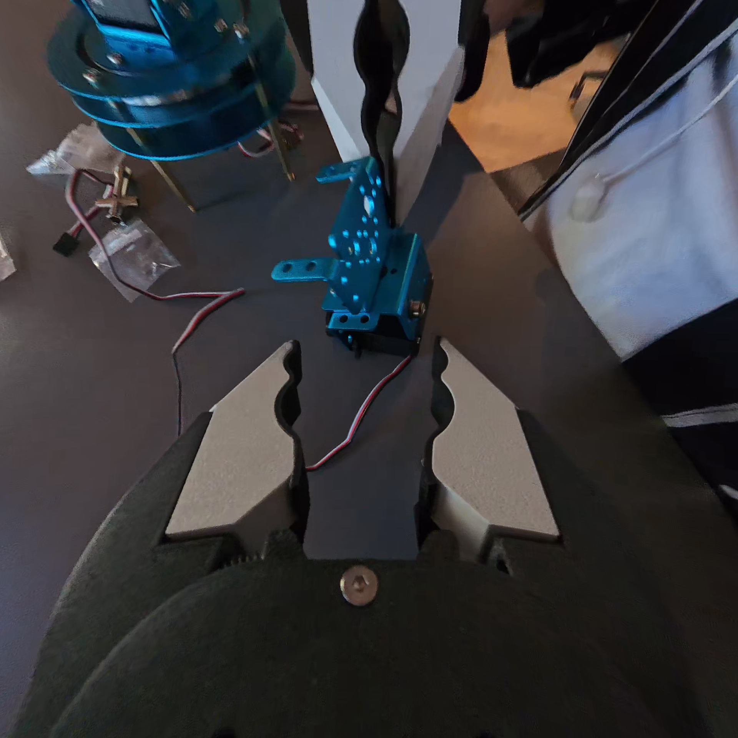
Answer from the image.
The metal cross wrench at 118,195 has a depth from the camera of 0.214 metres.
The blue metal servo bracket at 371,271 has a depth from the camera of 0.126 metres.
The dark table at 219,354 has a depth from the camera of 0.175 metres.
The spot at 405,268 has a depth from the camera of 0.133 metres.
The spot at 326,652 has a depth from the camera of 0.043 metres.
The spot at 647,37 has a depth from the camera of 0.151 metres.
